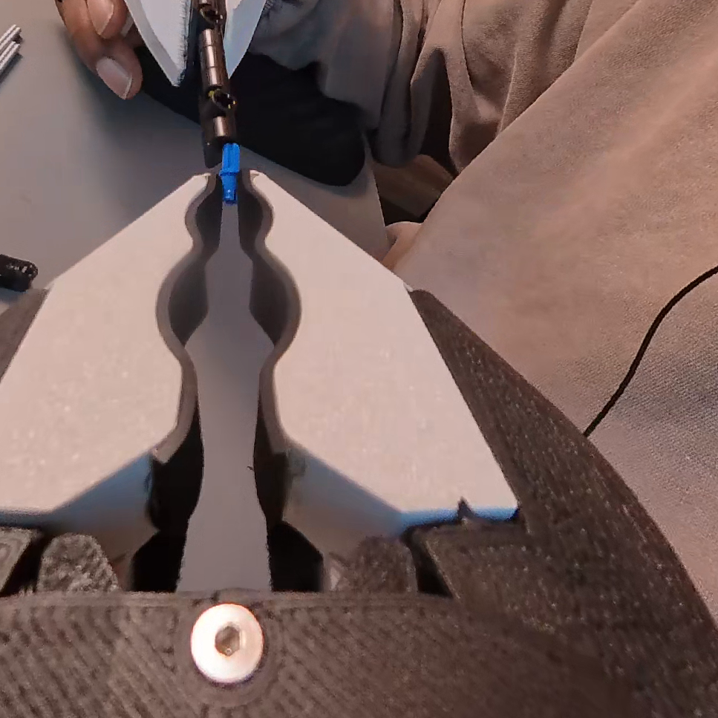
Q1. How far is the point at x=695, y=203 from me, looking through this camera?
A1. 23.9 cm

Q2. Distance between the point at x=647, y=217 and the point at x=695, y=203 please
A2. 1.5 cm

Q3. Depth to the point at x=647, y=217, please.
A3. 24.7 cm

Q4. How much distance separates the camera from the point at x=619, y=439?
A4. 23.1 cm

